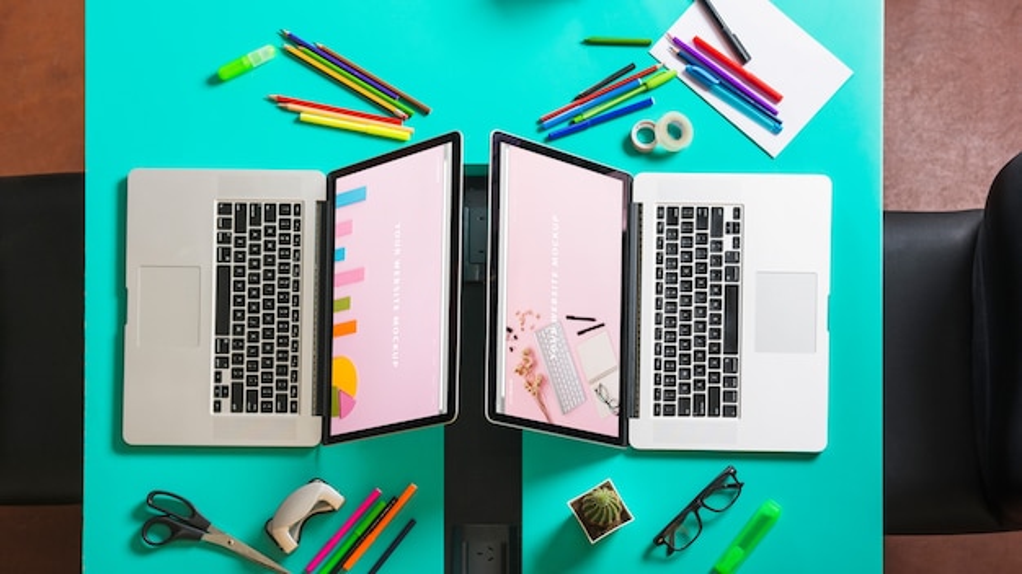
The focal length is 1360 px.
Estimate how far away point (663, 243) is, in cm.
179.1
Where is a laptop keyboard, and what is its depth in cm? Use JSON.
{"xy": [257, 307], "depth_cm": 178.6}
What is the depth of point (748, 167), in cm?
180.6
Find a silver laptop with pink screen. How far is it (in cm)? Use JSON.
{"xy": [657, 302], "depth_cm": 178.8}
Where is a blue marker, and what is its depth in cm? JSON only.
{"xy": [599, 119], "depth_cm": 180.2}
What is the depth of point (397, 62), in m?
1.805
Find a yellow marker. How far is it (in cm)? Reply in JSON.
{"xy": [355, 126], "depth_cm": 179.8}
